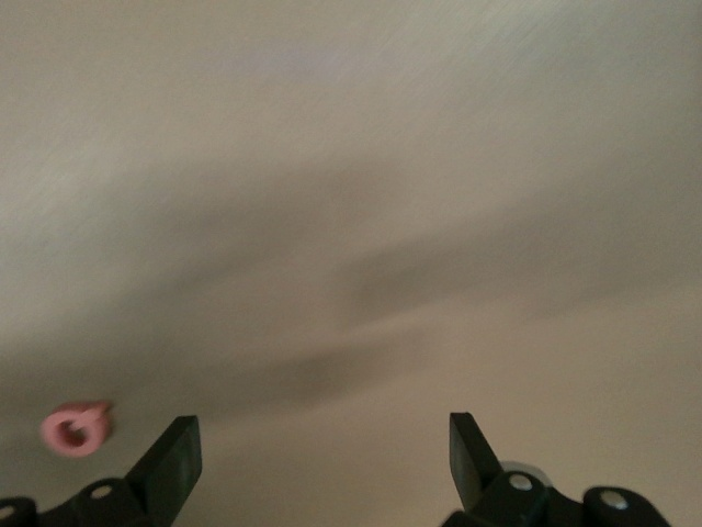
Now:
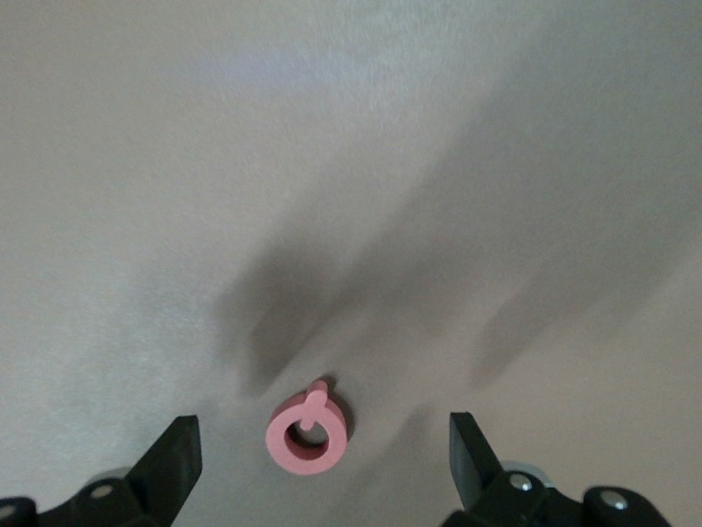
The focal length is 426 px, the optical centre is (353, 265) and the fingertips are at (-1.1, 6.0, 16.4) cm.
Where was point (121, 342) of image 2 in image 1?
out of view
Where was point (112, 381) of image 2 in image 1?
out of view
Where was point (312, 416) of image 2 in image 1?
[84, 422]
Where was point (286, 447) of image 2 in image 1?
[57, 434]
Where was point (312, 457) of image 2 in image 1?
[75, 445]
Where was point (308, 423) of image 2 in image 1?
[79, 425]
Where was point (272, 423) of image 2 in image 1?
[51, 415]
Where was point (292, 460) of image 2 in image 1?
[56, 442]
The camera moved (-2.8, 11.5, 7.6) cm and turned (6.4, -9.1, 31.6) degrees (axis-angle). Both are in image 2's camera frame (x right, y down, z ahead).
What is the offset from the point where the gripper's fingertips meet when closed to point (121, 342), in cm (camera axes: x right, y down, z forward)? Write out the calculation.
Same point in image 1: out of view, so can't triangulate
Estimated depth ≈ 17.1 cm
Right of the camera = (x - centre x) × depth / focal length = (121 - 353) × 17.1 / 426 = -9.3 cm
Down from the camera = (y - centre y) × depth / focal length = (342 - 265) × 17.1 / 426 = 3.1 cm
From the fingertips = (right, down, depth) - fingertips = (-9.3, 3.1, 17.1) - (-1.1, 6.0, 16.4) = (-8.2, -2.9, 0.7) cm
If I closed now, would that point be between the fingertips? no
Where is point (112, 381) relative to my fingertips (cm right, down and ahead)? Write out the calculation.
Same point in image 1: out of view, so can't triangulate
Estimated depth ≈ 17.4 cm
Right of the camera ≈ -10.0 cm
Down from the camera ≈ 4.8 cm
From the fingertips = (right, down, depth) - fingertips = (-10.0, 4.8, 17.4) - (-1.1, 6.0, 16.4) = (-8.9, -1.2, 1.0) cm
If I closed now, would that point be between the fingertips? no
